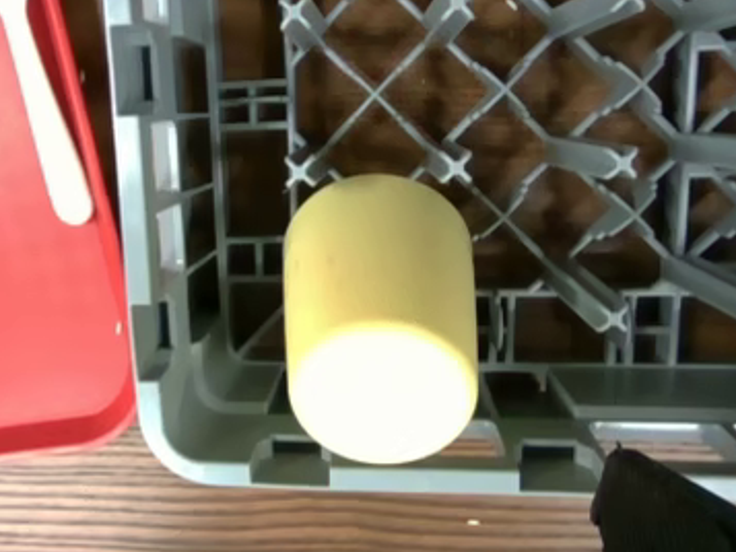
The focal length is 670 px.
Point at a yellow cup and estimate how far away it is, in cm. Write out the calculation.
Pixel: (378, 246)
Endpoints: (374, 175), (386, 461)
Span in pixels = √((386 - 374)² + (461 - 175)²) = 286 px
Physical span ≈ 9.1 cm
Distance = focal length · physical span / span in pixels = 670 · 9.1 / 286 = 21.3 cm
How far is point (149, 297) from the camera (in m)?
0.23
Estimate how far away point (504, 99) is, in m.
0.29
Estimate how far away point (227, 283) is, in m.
0.32
